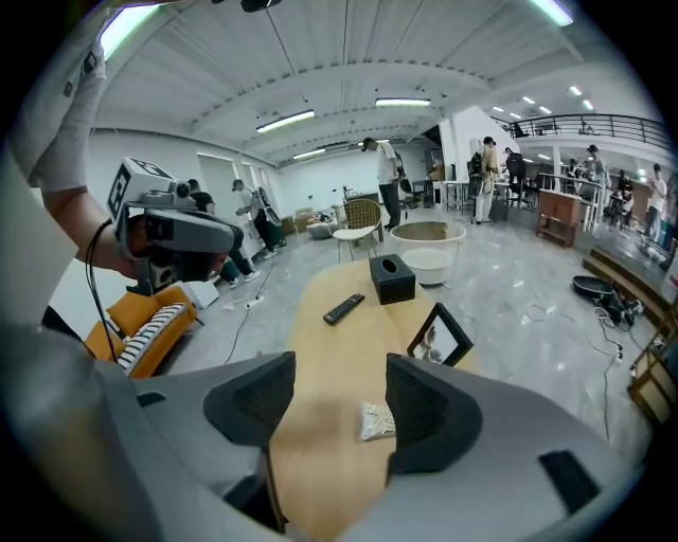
Range to the black tissue box at pixel (394,278)?
Answer:
1.6 feet
Which one is more distant from the lens: the spot at pixel (275,181) or the spot at pixel (250,327)?
Answer:
The spot at pixel (275,181)
Can you measure the black tissue box at pixel (394,278) to the spot at pixel (259,203)?
Answer:
9.8 feet
